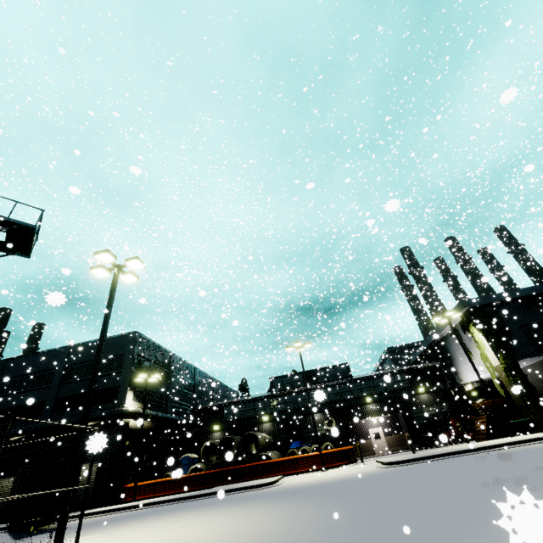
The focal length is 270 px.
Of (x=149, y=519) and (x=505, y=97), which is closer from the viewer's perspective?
(x=505, y=97)

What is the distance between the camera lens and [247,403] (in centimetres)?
3319

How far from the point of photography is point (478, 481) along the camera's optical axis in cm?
835

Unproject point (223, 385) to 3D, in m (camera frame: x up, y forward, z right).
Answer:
(-23.22, 55.25, -9.76)

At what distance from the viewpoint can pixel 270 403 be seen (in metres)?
32.8

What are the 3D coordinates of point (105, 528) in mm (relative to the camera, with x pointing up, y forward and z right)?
(-11506, 12172, -7436)

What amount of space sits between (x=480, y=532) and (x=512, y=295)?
89.4 ft

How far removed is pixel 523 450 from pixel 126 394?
98.5 ft

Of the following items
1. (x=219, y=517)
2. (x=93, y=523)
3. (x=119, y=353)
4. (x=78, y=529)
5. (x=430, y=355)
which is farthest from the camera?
(x=430, y=355)

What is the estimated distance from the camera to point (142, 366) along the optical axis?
30.5 m

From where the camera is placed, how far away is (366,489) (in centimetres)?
1054

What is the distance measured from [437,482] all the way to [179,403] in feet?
112

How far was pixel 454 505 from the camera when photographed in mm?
6238

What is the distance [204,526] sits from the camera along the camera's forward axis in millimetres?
8734

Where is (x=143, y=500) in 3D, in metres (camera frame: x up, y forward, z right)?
(-18.79, 22.31, -10.49)

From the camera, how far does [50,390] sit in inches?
1110

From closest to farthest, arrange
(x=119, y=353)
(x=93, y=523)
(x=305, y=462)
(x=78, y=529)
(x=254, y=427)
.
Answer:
(x=78, y=529)
(x=93, y=523)
(x=305, y=462)
(x=119, y=353)
(x=254, y=427)

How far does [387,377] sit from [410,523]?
2824 mm

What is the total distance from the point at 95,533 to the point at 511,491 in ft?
49.1

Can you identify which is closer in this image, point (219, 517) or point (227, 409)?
point (219, 517)

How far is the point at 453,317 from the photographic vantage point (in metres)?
26.8

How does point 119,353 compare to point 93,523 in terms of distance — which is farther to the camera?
point 119,353

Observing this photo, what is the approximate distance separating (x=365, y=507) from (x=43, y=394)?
34.2 meters
